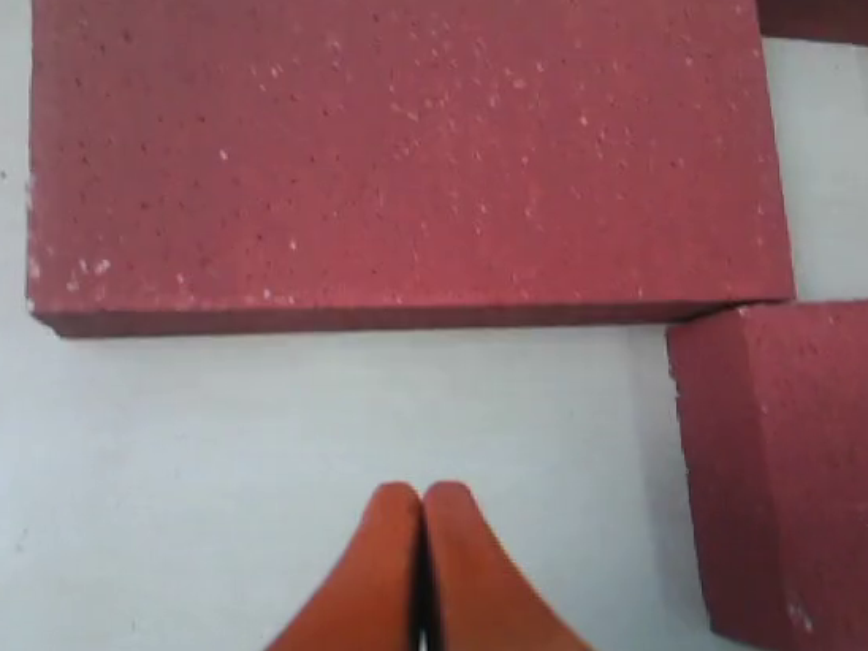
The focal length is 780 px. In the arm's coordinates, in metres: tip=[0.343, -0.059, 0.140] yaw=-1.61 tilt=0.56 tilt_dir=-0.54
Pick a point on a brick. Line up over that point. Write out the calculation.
Brick: pixel (800, 396)
Going straight down, the gripper lands at: (289, 484)
Offset right in the image ≈ 0.165 m
Offset up in the image ≈ 0.029 m
Image right, in the arm's axes = (cos(yaw), sin(yaw)) = (cos(-1.61), sin(-1.61)) = (-0.039, -0.999)
Image up, in the arm's axes = (-sin(yaw), cos(yaw)) = (0.999, -0.039)
Move = offset right · image right + offset up · image up = 0.165 · (-0.039, -0.999) + 0.029 · (0.999, -0.039) = (0.023, -0.166) m
New position = tip + move = (0.343, -0.059) + (0.023, -0.166) = (0.366, -0.225) m
Distance to move = √(0.023² + (-0.166)²) = 0.168 m
Lined up before the move (within 0.02 m)? 0.168 ≥ 0.02, so no
